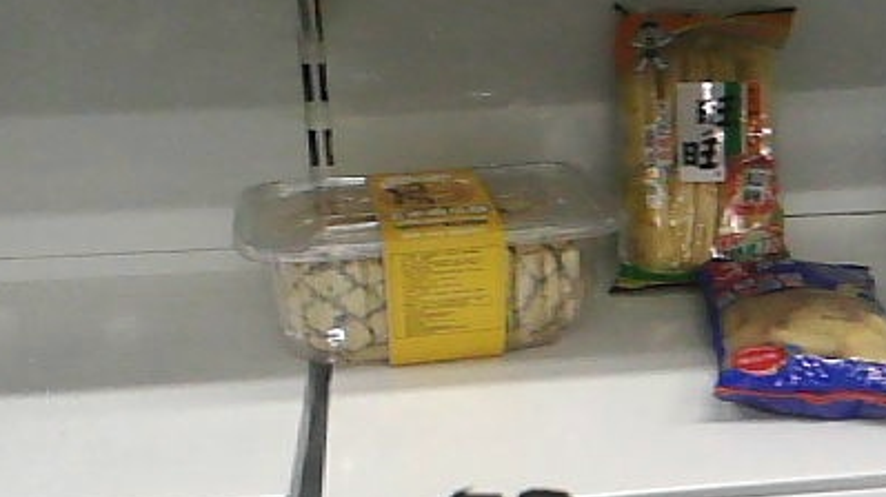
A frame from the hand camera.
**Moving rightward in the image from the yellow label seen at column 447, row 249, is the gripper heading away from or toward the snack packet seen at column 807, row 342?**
toward

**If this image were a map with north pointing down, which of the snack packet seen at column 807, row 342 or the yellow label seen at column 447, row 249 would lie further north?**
the snack packet

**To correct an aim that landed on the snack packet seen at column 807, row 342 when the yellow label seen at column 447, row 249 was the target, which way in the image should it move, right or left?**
left

